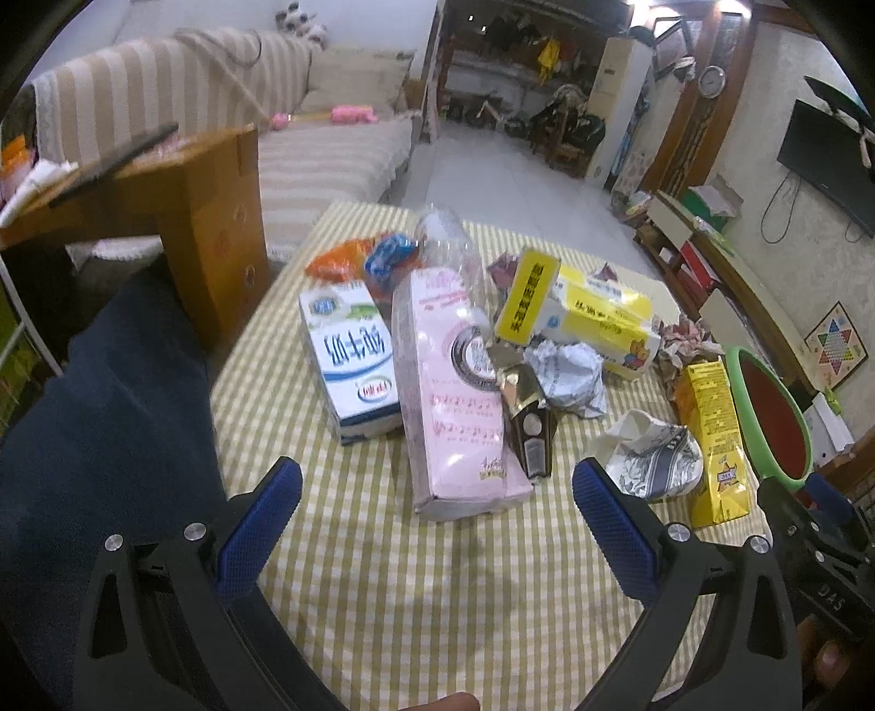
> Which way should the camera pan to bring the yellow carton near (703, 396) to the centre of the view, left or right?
Right
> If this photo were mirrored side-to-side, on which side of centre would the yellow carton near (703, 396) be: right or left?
Left
